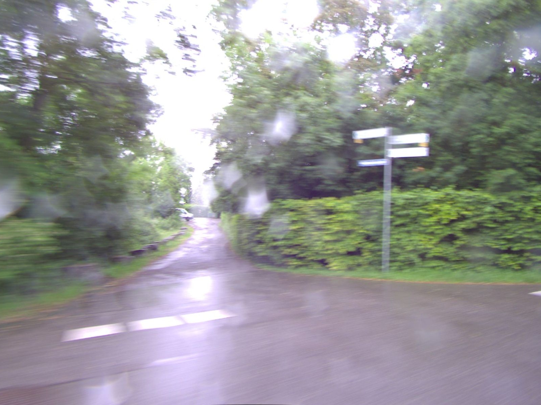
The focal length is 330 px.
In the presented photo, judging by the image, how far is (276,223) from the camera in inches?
432

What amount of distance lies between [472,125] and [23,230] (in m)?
10.4

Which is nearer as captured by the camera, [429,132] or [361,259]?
[361,259]

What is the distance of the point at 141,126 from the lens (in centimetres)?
985

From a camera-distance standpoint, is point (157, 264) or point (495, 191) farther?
point (157, 264)

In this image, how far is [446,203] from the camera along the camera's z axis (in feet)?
28.3

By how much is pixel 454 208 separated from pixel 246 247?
8.05 metres

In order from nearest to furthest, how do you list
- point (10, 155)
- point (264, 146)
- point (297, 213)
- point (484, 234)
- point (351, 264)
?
point (10, 155) → point (484, 234) → point (351, 264) → point (297, 213) → point (264, 146)

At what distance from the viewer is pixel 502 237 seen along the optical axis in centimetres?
845

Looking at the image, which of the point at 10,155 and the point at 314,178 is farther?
the point at 314,178

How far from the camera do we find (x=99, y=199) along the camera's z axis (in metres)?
12.7

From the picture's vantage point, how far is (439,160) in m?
9.79

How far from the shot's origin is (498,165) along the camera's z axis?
9334mm

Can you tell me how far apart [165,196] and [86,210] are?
110ft

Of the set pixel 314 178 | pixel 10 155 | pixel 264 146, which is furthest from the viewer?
pixel 264 146

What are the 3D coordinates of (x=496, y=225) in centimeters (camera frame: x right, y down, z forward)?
(551, 55, 841)

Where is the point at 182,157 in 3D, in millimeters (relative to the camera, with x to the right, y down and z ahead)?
(-12281, -6012, 45632)

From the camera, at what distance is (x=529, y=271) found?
7.73m

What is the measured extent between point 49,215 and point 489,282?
1185cm

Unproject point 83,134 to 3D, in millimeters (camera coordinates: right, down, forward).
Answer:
(-5139, -1801, 8886)

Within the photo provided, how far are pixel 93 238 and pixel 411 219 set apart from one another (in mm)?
10529

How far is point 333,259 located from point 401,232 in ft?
6.45

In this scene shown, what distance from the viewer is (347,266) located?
33.4 ft
